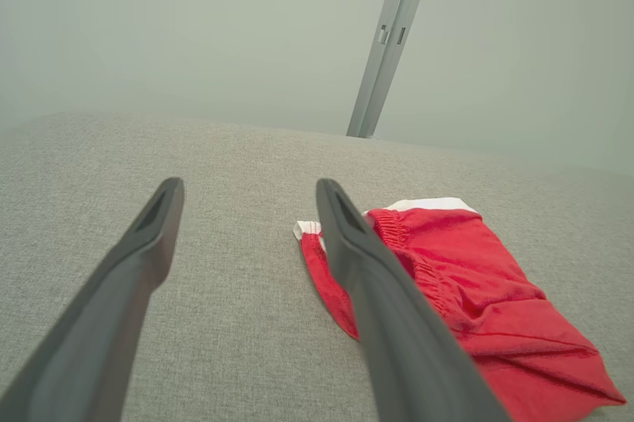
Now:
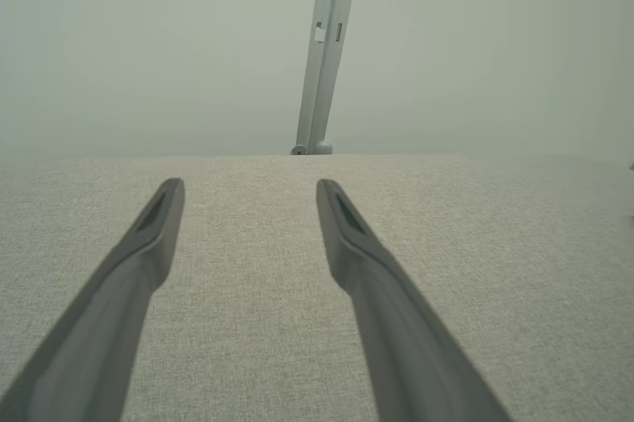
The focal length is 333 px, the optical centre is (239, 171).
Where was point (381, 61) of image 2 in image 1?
[437, 66]
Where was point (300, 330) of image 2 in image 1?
hidden
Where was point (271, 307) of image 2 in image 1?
hidden
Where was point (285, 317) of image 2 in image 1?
hidden
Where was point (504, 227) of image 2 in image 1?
[531, 208]
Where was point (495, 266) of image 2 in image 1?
[517, 231]
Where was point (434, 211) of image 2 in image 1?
[471, 188]
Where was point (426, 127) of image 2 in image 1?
[472, 133]
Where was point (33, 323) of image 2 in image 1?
hidden
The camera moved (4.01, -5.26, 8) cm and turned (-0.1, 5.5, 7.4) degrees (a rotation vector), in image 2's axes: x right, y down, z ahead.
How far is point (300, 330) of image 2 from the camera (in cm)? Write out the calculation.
Same point in image 1: hidden, so can't triangulate
Estimated depth ≈ 21.1 cm
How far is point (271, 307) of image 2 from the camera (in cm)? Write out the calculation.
Same point in image 1: hidden, so can't triangulate
Estimated depth ≈ 22.5 cm
